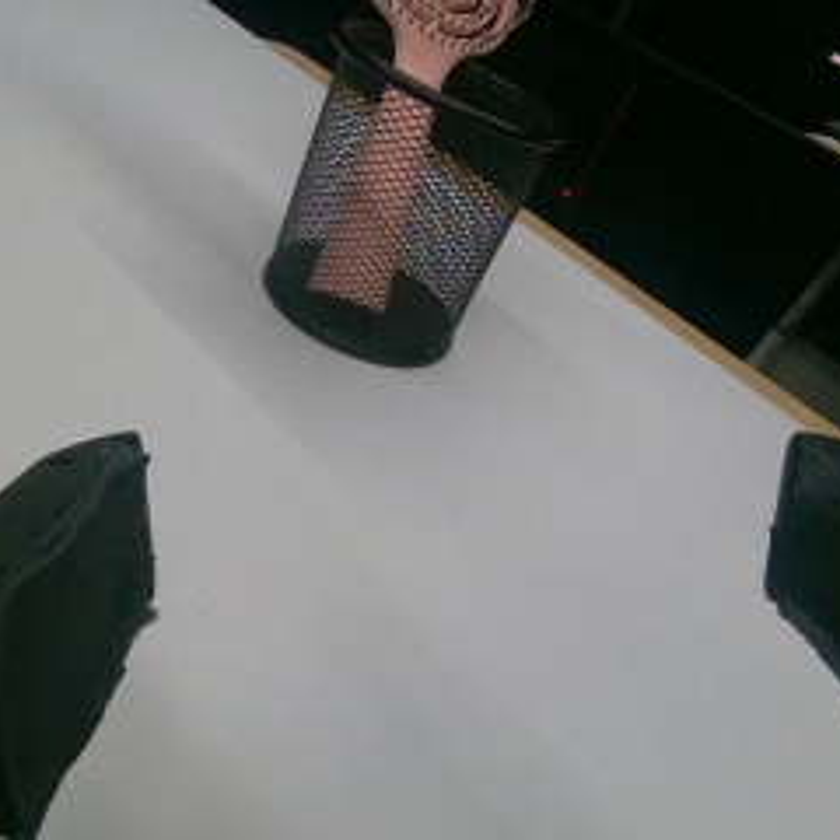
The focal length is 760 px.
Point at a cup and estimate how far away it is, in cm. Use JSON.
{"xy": [411, 211], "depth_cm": 25.9}
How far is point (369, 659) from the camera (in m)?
0.185
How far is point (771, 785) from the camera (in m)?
0.203
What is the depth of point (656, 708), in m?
0.209
